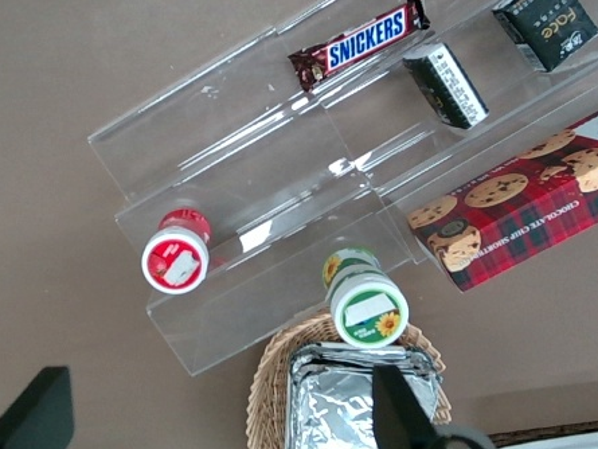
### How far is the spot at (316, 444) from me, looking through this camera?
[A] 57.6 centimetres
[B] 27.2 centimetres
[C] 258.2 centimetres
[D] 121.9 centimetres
[A]

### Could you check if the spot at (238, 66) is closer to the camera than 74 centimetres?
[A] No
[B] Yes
[B]

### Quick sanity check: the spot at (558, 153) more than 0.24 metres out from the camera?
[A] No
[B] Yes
[B]

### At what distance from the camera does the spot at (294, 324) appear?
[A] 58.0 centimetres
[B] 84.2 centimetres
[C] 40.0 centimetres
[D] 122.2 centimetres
[A]

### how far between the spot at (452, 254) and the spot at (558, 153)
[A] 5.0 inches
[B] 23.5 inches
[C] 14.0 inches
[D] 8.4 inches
[A]

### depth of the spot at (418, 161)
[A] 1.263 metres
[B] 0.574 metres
[B]

